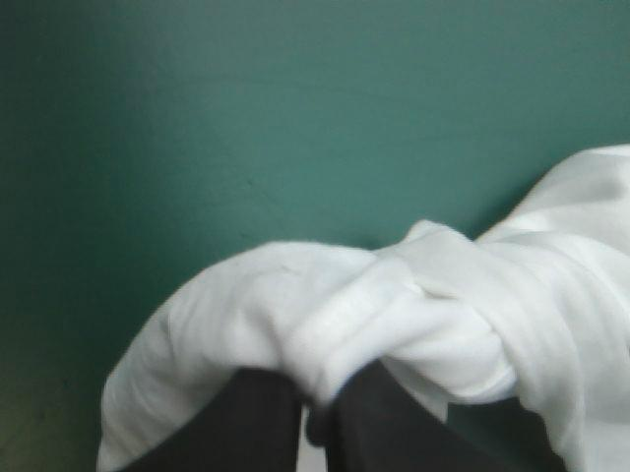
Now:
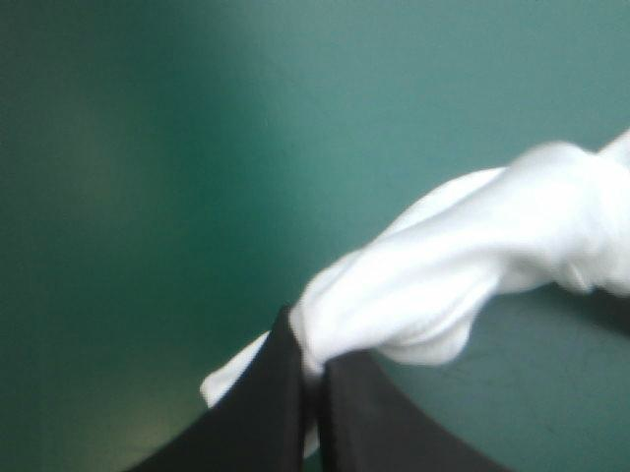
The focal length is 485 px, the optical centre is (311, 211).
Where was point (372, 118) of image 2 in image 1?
[222, 71]
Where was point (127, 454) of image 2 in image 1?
out of view
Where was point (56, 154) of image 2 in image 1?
out of view
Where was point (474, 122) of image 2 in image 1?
[376, 92]
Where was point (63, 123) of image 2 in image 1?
out of view
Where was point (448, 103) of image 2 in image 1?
[339, 59]
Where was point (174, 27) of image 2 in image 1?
out of view
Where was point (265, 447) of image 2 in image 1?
on the gripper
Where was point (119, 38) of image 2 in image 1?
out of view
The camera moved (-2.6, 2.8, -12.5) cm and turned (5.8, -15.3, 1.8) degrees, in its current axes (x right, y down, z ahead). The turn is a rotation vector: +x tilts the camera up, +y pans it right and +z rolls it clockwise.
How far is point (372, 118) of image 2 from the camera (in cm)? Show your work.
Match in image 1: (222, 71)
Lens distortion: small
Corrected for the turn = (222, 71) rotated by (-5.8, 15.3, -1.8) degrees = (350, 125)
Disparity in x = 350 - 372 = -22 px
Pixels from centre = 350 - 311 = 39 px
Depth = (focal length * move right - pixels from centre * move ahead) / disparity = (485 * (-2.6) - 39 * (-12.5)) / (-22) = (-1261 - (-487.5)) / (-22) = -773.5 / (-22) = 35.2 cm
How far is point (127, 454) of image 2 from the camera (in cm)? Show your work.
Match in image 1: out of view, so can't triangulate
Depth ~ 31.4 cm
